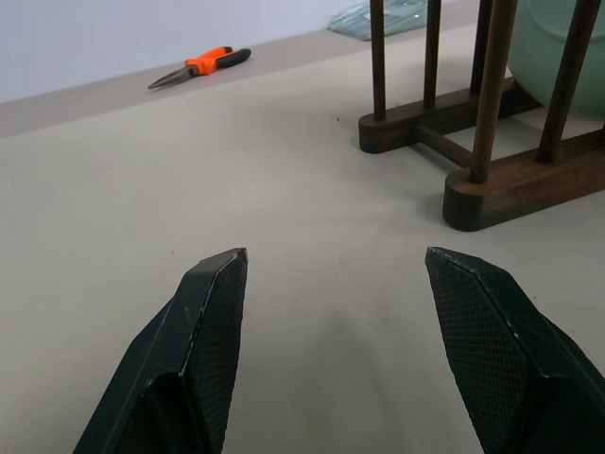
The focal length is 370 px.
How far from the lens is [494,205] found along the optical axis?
0.538ft

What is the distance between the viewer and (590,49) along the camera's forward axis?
177 millimetres

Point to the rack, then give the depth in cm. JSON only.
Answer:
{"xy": [491, 181], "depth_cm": 16.6}

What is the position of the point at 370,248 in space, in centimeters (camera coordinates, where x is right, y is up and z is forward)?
(3.0, -0.9, 16.5)

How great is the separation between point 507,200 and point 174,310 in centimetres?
15.2

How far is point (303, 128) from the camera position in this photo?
0.941ft

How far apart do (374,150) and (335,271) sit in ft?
0.38

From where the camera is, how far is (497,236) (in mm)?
162

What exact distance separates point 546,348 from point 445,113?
8.46 inches

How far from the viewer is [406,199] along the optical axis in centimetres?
19.4

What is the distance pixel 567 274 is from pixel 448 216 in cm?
5.1

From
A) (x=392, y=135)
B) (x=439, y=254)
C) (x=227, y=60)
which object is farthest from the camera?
(x=227, y=60)

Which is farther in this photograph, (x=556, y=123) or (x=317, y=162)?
(x=317, y=162)

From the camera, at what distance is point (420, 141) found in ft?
0.78

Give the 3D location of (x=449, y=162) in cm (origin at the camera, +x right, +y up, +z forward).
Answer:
(8.7, 3.9, 22.0)

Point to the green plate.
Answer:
[554,46]

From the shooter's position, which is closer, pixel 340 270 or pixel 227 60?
pixel 340 270

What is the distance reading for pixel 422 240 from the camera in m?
0.17

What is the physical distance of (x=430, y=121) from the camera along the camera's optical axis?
0.802ft
